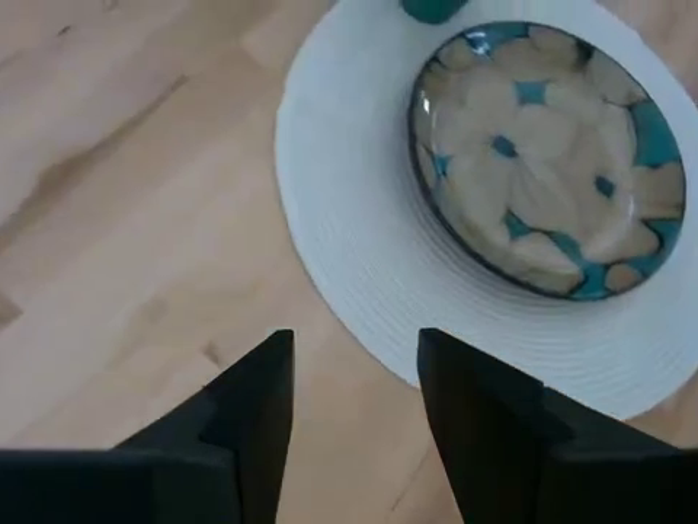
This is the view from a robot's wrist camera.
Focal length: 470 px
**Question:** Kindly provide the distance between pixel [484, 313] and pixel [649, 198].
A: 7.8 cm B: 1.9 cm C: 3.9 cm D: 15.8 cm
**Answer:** D: 15.8 cm

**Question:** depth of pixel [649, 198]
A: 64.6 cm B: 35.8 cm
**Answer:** B: 35.8 cm

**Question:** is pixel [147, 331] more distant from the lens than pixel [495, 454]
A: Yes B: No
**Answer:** A: Yes

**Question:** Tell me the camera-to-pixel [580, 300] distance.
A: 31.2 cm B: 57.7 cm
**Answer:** A: 31.2 cm

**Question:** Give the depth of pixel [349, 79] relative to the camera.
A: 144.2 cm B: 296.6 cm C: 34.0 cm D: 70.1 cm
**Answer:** C: 34.0 cm

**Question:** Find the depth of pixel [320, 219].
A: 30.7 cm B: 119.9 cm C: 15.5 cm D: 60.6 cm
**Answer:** A: 30.7 cm

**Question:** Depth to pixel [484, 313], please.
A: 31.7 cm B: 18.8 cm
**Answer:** A: 31.7 cm

